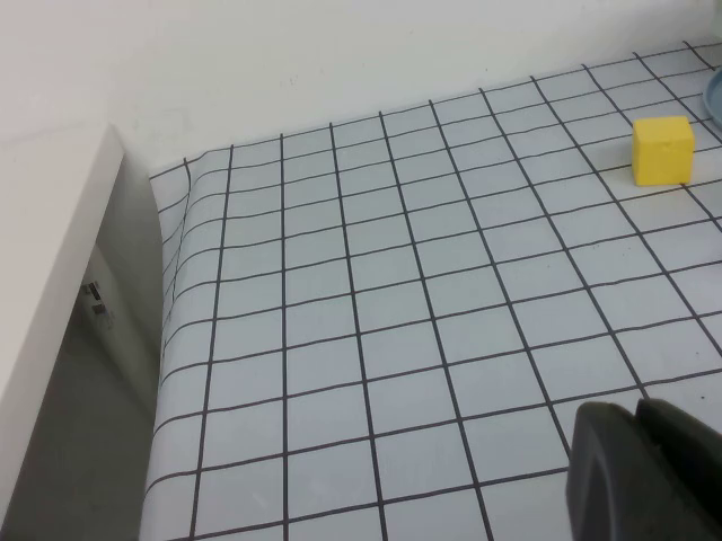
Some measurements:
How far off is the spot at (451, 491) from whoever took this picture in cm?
approx. 36.7 cm
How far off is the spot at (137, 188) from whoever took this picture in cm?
approx. 75.8 cm
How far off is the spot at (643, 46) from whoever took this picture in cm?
approx. 71.4 cm
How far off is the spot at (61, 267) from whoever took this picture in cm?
approx. 52.7 cm
